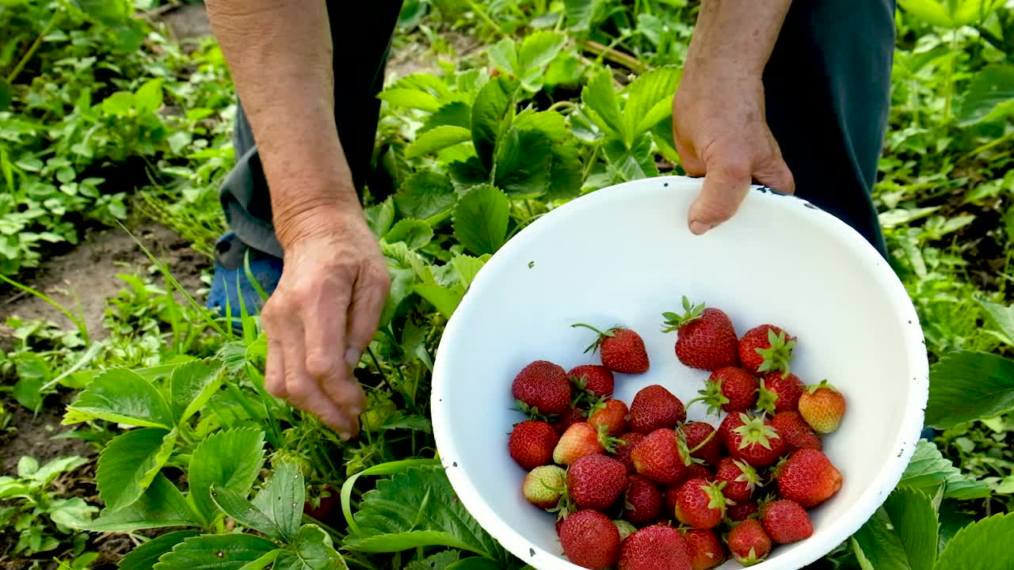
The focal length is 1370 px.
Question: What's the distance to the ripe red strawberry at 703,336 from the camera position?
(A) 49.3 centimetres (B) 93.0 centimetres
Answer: B

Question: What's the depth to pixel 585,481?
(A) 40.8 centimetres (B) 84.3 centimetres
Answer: B

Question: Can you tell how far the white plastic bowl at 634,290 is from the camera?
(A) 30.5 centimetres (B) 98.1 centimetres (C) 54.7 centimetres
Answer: B

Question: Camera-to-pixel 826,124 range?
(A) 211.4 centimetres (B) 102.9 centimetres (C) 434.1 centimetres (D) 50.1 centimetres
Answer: B

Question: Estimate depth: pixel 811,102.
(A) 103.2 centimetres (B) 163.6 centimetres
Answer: A

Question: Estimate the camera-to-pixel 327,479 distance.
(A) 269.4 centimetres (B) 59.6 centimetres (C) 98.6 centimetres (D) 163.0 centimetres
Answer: C

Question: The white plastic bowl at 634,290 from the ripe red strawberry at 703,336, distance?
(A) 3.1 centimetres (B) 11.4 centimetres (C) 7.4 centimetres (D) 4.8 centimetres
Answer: C

